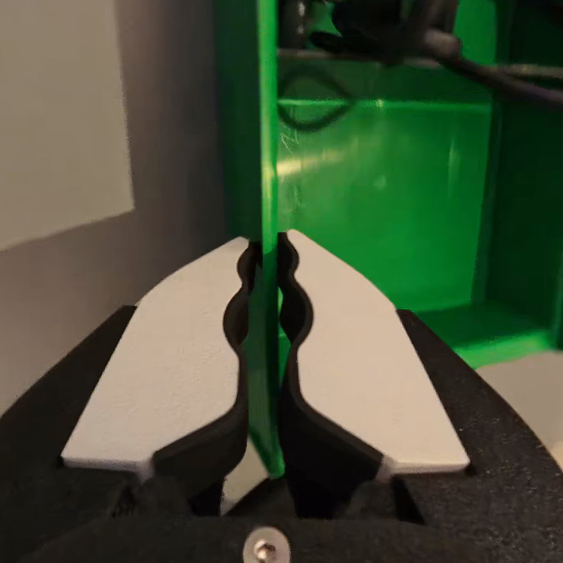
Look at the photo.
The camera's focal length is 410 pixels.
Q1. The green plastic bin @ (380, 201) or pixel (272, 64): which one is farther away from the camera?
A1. the green plastic bin @ (380, 201)

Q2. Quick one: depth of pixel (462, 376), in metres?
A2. 0.080 metres

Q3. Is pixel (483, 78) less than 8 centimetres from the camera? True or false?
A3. false

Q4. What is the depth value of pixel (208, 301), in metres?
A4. 0.096 metres

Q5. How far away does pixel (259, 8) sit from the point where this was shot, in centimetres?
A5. 10.8 centimetres

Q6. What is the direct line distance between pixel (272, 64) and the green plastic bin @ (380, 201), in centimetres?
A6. 13.6 centimetres

